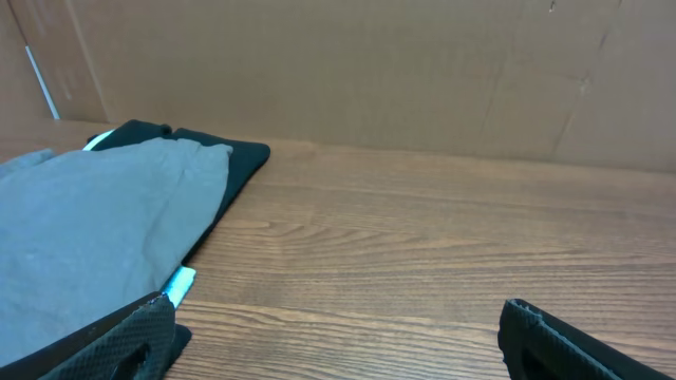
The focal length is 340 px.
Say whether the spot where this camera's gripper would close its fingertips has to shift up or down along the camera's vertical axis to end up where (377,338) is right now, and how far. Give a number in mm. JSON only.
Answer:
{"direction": "down", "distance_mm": 87}

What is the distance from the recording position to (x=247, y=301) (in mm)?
301

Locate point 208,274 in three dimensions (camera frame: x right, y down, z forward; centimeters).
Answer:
(-12.5, 7.9, 32.4)

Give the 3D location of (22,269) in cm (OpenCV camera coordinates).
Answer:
(-24.0, 5.9, 25.7)

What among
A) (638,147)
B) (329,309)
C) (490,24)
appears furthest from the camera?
(638,147)

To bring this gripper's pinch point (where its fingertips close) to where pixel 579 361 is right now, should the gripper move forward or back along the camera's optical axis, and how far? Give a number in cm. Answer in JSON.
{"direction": "back", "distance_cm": 3.0}

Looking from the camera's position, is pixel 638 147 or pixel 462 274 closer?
pixel 462 274

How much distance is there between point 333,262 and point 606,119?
55.6cm

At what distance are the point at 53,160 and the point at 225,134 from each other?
26.5 centimetres

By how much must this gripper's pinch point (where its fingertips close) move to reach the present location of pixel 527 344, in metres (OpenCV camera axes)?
(0.046, 0.003, -0.013)

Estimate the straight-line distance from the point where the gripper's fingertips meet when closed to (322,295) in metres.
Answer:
0.23

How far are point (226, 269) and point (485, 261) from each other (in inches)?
10.69

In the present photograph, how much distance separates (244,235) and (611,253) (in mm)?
427

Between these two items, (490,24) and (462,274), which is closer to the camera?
(462,274)

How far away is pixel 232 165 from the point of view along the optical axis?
1.513 feet

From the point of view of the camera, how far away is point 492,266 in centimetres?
36.7

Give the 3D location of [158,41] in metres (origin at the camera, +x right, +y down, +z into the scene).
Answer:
(-0.284, -0.235, 0.533)

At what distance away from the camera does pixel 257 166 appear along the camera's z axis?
1.637 ft

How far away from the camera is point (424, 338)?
0.28 m

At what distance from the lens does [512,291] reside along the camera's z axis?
13.25 inches

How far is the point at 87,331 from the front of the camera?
6.8 centimetres

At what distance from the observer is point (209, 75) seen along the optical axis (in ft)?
1.83

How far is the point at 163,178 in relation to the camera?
377 millimetres

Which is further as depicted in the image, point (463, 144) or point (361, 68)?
point (463, 144)

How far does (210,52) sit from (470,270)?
0.49m

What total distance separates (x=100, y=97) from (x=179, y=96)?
14.0cm

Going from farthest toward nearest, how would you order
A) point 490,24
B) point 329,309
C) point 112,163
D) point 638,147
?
point 638,147, point 490,24, point 112,163, point 329,309
